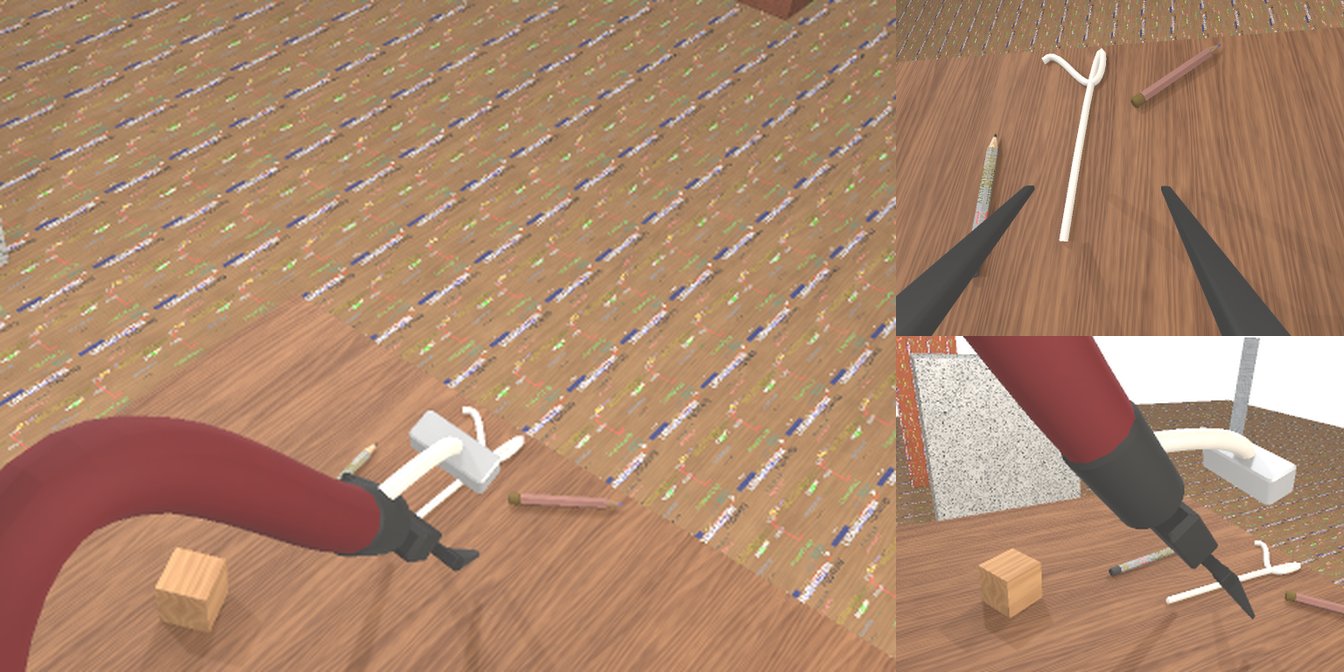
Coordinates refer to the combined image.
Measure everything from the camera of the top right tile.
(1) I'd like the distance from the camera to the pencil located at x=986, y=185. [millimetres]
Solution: About 175 mm.
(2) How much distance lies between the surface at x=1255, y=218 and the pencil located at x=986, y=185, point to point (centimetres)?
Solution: I'd say 21.8 cm.
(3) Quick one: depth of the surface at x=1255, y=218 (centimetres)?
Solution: The surface at x=1255, y=218 sits about 14.5 cm away.
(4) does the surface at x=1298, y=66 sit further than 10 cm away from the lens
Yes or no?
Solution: Yes
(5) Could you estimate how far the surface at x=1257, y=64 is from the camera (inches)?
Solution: I'd estimate 7.4 in.
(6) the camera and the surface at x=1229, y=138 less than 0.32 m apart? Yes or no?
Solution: Yes
